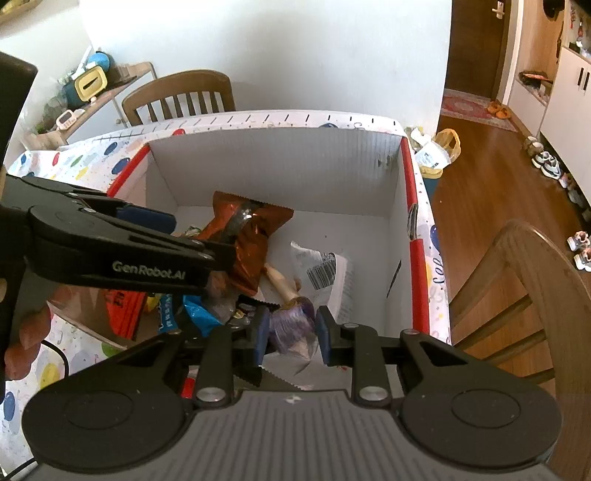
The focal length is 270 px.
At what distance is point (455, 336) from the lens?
2.820 ft

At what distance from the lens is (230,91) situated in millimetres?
685

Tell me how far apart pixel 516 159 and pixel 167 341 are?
223.3 cm

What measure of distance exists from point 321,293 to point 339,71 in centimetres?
100.9

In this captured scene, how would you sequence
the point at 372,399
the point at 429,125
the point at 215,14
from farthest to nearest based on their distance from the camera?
1. the point at 429,125
2. the point at 215,14
3. the point at 372,399

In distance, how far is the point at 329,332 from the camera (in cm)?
9.9

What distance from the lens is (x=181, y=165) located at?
0.286 meters

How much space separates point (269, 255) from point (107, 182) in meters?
0.377

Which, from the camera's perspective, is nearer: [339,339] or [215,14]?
[339,339]

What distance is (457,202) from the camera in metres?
1.260

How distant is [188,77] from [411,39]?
30.98 inches

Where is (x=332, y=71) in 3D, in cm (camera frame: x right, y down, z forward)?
(15.6, -68.6, 91.3)

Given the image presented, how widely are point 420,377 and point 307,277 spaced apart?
0.168 metres

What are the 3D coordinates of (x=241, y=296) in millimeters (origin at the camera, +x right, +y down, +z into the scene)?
(-45, 43, 238)

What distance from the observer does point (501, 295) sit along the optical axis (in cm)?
91.7

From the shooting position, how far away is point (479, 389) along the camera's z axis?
1.95 inches

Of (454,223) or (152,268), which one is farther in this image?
(454,223)

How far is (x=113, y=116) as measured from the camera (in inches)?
32.46

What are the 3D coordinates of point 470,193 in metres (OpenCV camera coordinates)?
(0.984, -0.300, 1.285)

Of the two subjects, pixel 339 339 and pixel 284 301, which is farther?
pixel 284 301

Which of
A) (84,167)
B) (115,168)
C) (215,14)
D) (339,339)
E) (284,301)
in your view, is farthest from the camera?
(215,14)

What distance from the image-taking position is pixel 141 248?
95 millimetres

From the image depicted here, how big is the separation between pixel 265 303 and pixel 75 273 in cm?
16.9
